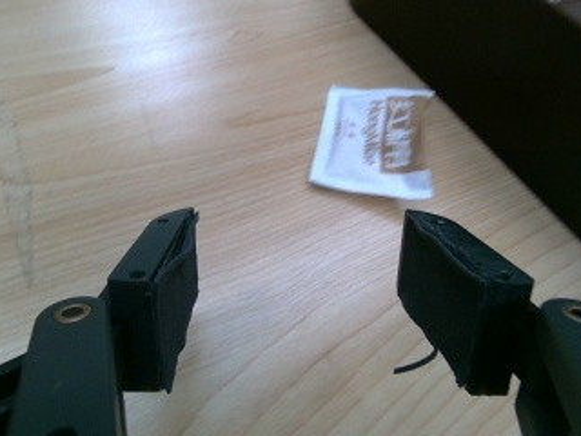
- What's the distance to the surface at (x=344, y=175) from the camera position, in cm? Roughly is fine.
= 17
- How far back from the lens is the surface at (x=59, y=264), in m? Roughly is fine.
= 0.13
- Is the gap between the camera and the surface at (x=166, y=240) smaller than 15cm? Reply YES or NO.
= YES
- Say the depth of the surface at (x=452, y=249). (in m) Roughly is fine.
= 0.08
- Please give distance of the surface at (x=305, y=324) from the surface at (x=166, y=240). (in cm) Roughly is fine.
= 7
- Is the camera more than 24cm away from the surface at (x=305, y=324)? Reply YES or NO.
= NO
